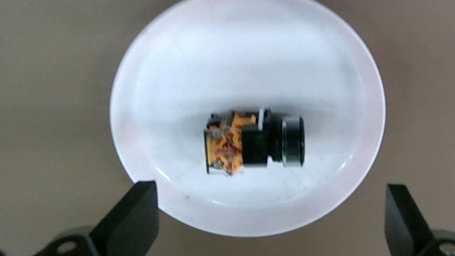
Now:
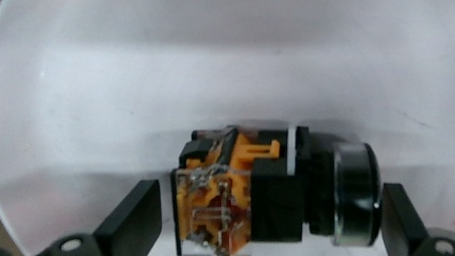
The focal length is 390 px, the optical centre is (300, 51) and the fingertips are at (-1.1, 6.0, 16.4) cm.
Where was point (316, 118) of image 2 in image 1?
[275, 104]
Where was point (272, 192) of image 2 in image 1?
[252, 140]
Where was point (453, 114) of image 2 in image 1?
[347, 100]
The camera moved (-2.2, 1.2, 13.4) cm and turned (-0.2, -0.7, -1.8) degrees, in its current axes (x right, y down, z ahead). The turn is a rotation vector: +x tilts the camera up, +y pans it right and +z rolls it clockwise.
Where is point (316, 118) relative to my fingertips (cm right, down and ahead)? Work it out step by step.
Match in image 1: (275, 104)
Lens distortion: small
Corrected for the turn = (275, 104) rotated by (0.2, 0.7, 1.8) degrees = (278, 102)
Shift in x = 278 − 316 = -38 px
Pixels from centre = 278 − 300 = -22 px
Depth = (focal length × move right − pixels from centre × move ahead) / shift = (390 × (-2.2) − (-22) × 13.4) / (-38) = (-858 − (-294.8)) / (-38) = -563.2 / (-38) = 14.8 cm
Right of the camera = (x − centre x) × depth / focal length = (316 − 300) × 14.8 / 390 = 0.6 cm
Down from the camera = (y − centre y) × depth / focal length = (118 − 51) × 14.8 / 390 = 2.5 cm
From the fingertips = (right, down, depth) − fingertips = (0.6, 2.5, 14.8) − (-1.1, 6.0, 16.4) = (1.7, -3.5, -1.6) cm
Between the fingers? no
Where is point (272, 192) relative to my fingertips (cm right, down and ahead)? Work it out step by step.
Match in image 1: (252, 140)
Lens distortion: small
Corrected for the turn = (252, 140) rotated by (0.2, 0.7, 1.8) degrees = (254, 137)
Shift in y = 137 − 192 = -55 px
Pixels from centre = 137 − 51 = 86 px
Depth = (focal length × move down − pixels from centre × move ahead) / shift = (390 × 1.2 − 86 × 13.4) / (-55) = (468 − 1152.4) / (-55) = -684.4 / (-55) = 12.4 cm
Right of the camera = (x − centre x) × depth / focal length = (272 − 300) × 12.4 / 390 = -0.9 cm
Down from the camera = (y − centre y) × depth / focal length = (192 − 51) × 12.4 / 390 = 4.5 cm
From the fingertips = (right, down, depth) − fingertips = (-0.9, 4.5, 12.4) − (-1.1, 6.0, 16.4) = (0.2, -1.5, -4.0) cm
Between the fingers? no
